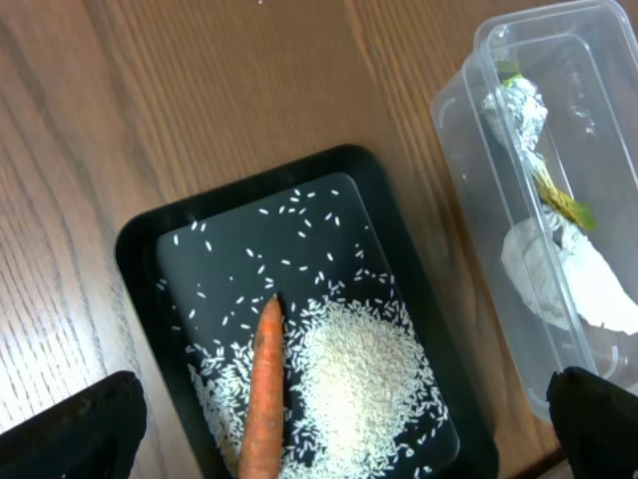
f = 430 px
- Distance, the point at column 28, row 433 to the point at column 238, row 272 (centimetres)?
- Around 24.8 cm.
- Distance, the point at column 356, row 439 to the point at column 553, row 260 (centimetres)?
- Around 18.9 cm.
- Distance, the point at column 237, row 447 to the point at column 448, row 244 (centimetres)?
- Around 22.2 cm.
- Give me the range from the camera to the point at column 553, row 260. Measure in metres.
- The point at column 553, row 260 sits about 0.267 m away.
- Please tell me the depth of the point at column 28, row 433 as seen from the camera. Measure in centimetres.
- Approximately 6.8 cm.
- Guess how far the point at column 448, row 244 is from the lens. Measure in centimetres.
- Its depth is about 35.1 cm.
